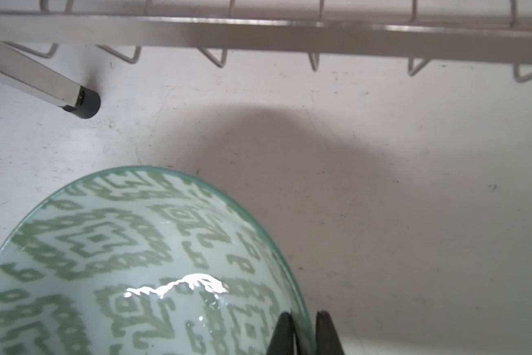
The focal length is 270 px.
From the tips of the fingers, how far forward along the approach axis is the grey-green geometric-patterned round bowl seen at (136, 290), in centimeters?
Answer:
2.6 cm
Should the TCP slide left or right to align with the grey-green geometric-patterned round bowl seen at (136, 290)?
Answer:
left
